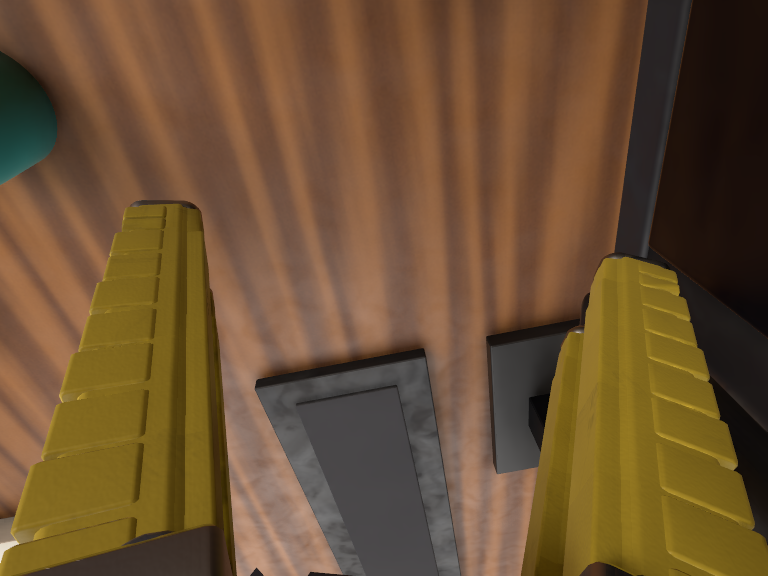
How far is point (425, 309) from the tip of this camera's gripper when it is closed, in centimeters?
28.6

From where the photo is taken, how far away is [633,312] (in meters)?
0.11

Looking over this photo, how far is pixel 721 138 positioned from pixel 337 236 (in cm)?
27.9

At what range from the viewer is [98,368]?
7.4 cm

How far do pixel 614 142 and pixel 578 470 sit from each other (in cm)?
34.9

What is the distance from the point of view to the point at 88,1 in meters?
0.28

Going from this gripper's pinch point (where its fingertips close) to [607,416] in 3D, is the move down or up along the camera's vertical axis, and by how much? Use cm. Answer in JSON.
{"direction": "down", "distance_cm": 2.5}

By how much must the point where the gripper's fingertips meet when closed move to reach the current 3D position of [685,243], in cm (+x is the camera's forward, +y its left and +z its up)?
(2.8, -11.6, 1.6)

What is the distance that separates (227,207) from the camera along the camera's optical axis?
1.171 ft

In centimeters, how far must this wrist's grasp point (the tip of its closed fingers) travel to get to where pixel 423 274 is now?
26.3

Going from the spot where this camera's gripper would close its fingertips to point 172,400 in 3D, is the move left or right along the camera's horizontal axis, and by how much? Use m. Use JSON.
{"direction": "left", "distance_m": 0.039}

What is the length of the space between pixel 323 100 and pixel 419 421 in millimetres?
349

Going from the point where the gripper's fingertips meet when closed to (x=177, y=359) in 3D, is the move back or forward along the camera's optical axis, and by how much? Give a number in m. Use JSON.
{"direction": "back", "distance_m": 0.067}

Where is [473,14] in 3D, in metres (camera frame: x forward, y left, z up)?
(0.298, -0.061, 0.187)

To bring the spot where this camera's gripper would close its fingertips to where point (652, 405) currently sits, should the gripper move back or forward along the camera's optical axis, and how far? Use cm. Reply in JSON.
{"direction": "back", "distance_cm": 6.4}

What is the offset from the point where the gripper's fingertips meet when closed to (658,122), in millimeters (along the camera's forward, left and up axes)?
(34, -110, 67)

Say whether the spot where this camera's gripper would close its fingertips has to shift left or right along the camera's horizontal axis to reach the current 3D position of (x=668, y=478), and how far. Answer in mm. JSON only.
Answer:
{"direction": "right", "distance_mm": 41}

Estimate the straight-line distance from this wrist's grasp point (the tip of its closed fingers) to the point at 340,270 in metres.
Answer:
0.26

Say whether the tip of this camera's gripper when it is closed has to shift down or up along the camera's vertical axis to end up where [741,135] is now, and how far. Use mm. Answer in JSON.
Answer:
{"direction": "up", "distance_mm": 47}

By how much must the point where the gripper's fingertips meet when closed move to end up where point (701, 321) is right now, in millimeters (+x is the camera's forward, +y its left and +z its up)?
(36, -129, -16)
